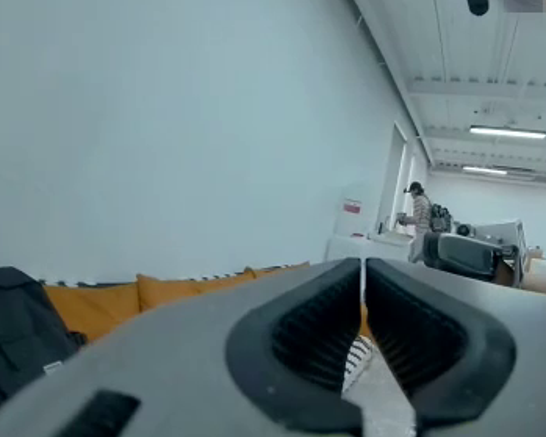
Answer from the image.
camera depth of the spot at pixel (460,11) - 3.1 ft.
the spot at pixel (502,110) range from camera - 6.2 ft.
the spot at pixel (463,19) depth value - 3.3 ft.
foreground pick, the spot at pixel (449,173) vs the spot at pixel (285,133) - The spot at pixel (285,133).
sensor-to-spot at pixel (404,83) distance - 6.9 ft.
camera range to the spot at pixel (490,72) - 4.7 ft.
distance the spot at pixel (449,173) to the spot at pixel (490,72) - 9.1 ft.
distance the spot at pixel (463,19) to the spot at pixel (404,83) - 3.6 ft.
